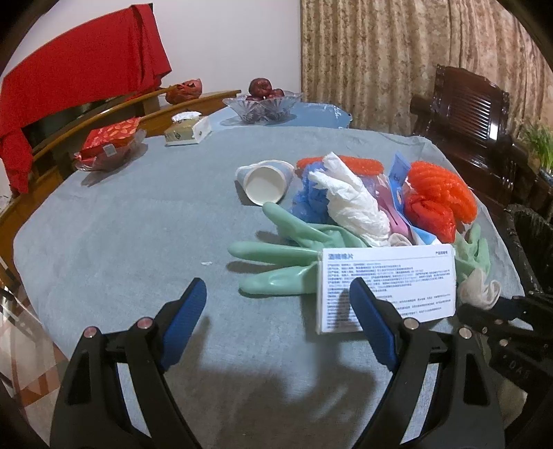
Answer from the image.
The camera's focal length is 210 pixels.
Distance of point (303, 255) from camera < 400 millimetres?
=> yes
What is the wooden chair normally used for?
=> It is normally used for sitting on.
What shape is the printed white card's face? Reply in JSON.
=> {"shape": "rectangle"}
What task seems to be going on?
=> A gripper seems to be reaching for or handling items in a pile on a table.
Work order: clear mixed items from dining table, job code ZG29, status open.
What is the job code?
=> The job code is ZG29.
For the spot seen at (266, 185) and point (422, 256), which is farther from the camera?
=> Farther: the spot seen at (266, 185)
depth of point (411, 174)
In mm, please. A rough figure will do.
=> 206 millimetres, roughly.
